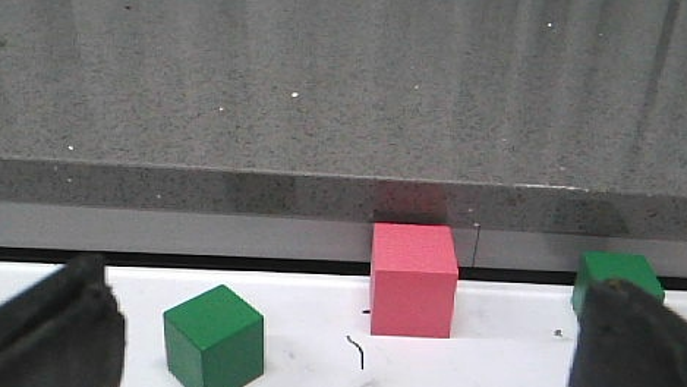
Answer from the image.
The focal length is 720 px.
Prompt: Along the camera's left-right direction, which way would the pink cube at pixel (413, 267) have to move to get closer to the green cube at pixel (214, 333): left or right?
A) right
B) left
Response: B

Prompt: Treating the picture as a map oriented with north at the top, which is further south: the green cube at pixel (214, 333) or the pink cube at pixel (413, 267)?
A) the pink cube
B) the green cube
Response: B

